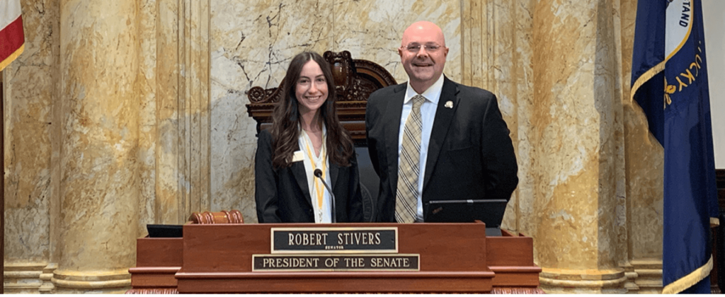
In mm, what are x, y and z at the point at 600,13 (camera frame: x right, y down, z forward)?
(1536, -870, 4531)

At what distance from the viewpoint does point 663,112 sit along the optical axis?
4.13m

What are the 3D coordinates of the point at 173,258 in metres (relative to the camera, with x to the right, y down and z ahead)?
(-0.54, 0.31, 2.00)

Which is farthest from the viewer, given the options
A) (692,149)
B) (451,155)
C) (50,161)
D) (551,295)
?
(50,161)

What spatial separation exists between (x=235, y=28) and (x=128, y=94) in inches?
37.0

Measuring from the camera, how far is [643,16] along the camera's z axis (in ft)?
13.6

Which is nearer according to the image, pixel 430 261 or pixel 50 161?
pixel 430 261

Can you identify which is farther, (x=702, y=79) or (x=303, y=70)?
(x=702, y=79)

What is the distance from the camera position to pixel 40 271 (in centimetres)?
480

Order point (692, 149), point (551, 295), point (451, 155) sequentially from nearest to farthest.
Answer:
point (551, 295) < point (451, 155) < point (692, 149)

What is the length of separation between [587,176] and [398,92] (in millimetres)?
2171

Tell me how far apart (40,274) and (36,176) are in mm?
666

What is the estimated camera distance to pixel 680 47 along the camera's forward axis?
398 centimetres

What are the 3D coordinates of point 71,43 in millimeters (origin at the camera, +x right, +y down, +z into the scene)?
(-1866, -675, 4512)

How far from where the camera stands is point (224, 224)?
1.94m

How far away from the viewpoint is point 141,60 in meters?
4.79

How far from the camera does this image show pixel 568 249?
4.50 meters

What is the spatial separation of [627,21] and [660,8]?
72 cm

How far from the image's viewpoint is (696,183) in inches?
153

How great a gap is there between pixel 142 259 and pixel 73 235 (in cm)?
275

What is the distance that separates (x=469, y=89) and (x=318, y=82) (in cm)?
60

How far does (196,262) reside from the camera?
6.34ft

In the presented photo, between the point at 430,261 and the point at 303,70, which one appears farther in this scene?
the point at 303,70
